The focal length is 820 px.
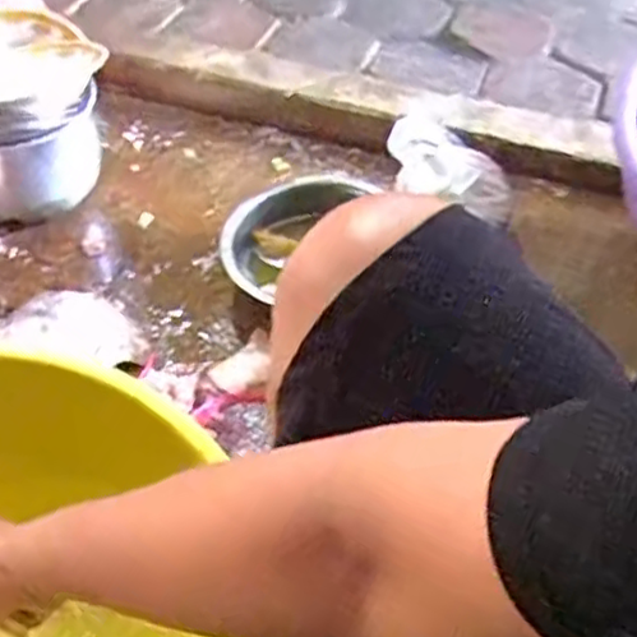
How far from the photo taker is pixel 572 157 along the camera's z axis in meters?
1.144

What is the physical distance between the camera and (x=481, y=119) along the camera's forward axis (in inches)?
47.01

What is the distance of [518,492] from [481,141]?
3.230 ft

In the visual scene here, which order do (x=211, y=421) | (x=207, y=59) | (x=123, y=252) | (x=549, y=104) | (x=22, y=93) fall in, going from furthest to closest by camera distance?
(x=549, y=104), (x=207, y=59), (x=123, y=252), (x=22, y=93), (x=211, y=421)

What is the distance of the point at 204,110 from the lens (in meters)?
1.256

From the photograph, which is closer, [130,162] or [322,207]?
[322,207]

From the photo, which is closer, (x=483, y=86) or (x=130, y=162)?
(x=130, y=162)

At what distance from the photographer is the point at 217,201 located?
1.157 meters

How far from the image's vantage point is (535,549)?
252 millimetres

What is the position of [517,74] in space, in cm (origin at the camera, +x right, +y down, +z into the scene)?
(34.7, -42.6, 144.9)

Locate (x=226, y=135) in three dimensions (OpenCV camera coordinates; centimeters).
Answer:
(-14.2, -28.2, 125.9)

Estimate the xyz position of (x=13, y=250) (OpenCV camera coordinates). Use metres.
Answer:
(-0.402, -0.089, 1.063)

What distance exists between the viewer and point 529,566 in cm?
25.2

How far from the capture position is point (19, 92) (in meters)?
0.986

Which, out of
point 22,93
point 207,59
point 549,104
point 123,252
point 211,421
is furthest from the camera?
point 549,104

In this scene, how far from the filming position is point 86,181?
3.681 ft

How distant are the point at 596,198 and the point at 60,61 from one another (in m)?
0.739

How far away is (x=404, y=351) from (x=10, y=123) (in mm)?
768

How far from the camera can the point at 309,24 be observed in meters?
1.540

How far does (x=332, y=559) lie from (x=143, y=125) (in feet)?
3.403

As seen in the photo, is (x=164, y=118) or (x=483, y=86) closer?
(x=164, y=118)

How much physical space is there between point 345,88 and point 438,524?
1.039m

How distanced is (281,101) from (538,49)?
545 mm
